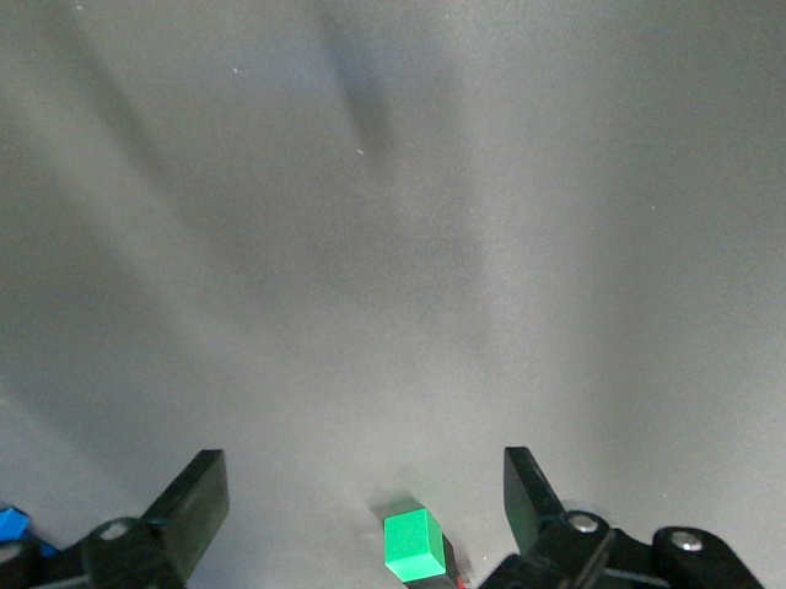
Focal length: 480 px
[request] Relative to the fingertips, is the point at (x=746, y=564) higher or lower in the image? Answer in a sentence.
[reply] In the image, the point at (x=746, y=564) appears lower than the fingertips.
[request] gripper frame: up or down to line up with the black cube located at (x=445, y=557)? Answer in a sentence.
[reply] For pointing at the black cube located at (x=445, y=557), the required vertical shift in the tool frame is down.
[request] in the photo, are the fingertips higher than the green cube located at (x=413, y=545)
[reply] Yes.
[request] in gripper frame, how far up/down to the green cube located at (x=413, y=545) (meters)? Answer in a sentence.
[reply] The up/down move of the end effector in its own frame that lines it up with the green cube located at (x=413, y=545) is 0.130 metres down.
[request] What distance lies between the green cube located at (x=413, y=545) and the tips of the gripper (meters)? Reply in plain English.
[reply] Straight-line range from the fingertips to the green cube located at (x=413, y=545): 0.212 metres.
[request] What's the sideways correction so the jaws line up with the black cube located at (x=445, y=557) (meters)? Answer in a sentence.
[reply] Measured sideways from the fingers, the position of the black cube located at (x=445, y=557) is 0.047 metres right.
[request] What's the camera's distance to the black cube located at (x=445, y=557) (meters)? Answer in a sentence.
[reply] In this image, the depth of the black cube located at (x=445, y=557) is roughly 0.364 metres.
